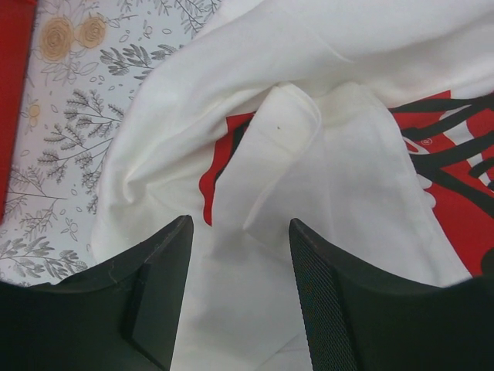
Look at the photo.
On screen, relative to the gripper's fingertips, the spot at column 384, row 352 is lower.
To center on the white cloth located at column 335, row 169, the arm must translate right.
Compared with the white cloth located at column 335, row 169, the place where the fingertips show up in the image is lower.
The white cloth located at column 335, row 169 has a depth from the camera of 17.2 cm.
